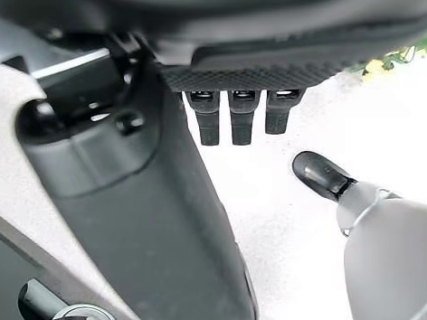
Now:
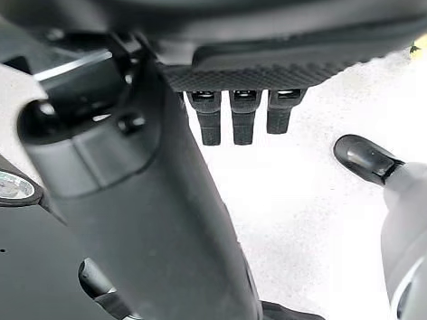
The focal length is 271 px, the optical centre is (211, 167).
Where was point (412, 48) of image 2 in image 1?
[364, 71]
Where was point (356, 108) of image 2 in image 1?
[313, 126]
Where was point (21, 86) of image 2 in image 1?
out of view
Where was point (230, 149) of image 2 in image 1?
hidden
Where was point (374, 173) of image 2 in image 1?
[329, 190]
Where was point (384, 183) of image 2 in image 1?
[337, 200]
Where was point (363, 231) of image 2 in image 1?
[318, 246]
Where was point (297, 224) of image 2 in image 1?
[256, 240]
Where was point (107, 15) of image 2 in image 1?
on the gripper
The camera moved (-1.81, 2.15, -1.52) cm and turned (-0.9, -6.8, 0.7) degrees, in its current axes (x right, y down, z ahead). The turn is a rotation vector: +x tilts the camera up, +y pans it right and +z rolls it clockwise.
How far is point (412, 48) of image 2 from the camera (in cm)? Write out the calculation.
Same point in image 1: (364, 71)
Lens distortion: small
With the camera's turn undone = (364, 71) rotated by (0.9, 6.8, -0.7) degrees = (409, 56)
Parallax in y = 56 − 48 = 8 px, too small to triangulate
Depth by eye ≈ 49.7 cm
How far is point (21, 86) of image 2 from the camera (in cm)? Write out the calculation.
Same point in image 1: out of view, so can't triangulate
Depth by eye ≈ 77.6 cm
